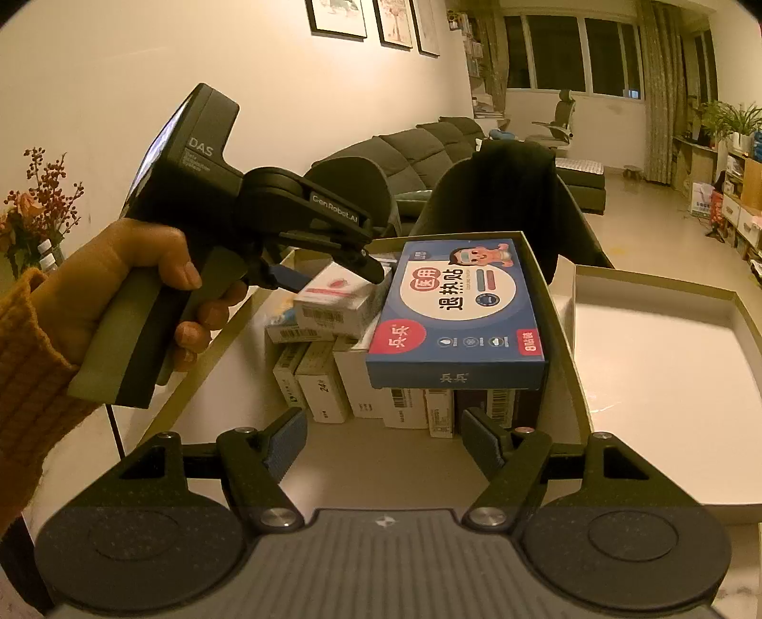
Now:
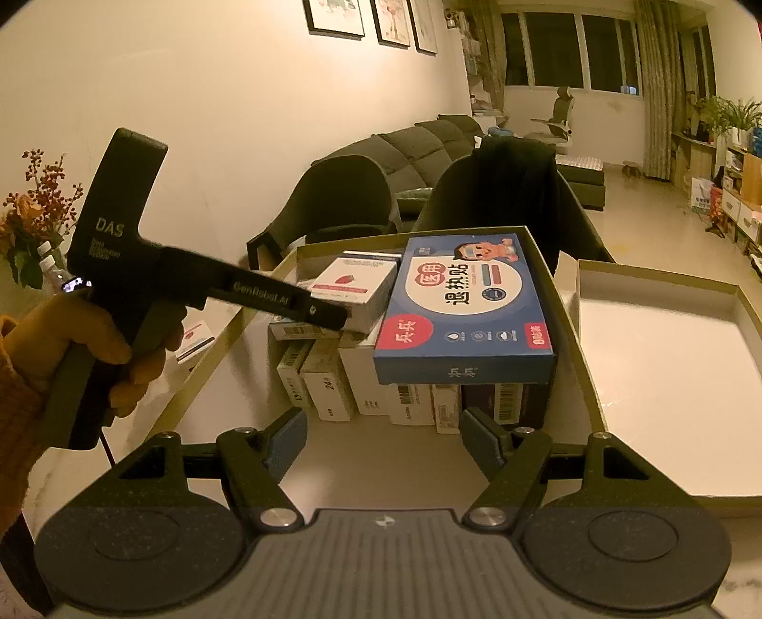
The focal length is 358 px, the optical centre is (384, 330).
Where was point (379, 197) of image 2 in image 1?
[378, 199]
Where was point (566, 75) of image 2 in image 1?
[568, 78]
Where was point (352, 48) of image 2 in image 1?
[354, 49]
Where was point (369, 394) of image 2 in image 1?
[363, 398]
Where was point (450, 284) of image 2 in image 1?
[445, 290]
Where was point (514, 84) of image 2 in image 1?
[516, 87]
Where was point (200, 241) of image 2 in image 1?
hidden
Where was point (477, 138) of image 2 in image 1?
[478, 141]
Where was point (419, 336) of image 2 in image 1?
[411, 341]
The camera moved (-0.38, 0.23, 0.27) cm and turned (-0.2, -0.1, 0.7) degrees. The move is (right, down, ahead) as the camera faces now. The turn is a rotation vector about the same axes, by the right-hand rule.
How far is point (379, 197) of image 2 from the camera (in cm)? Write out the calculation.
Match in image 1: (378, 199)
Lens distortion: small
Corrected for the turn = (378, 199) rotated by (0.2, 0.1, -0.7) degrees = (377, 198)
Shift in x = 377 - 379 = -2 px, too small to triangulate
Depth by eye: about 113.0 cm
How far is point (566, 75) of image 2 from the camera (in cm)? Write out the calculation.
Match in image 1: (568, 78)
Lens distortion: too large to triangulate
Depth by eye: about 320.7 cm
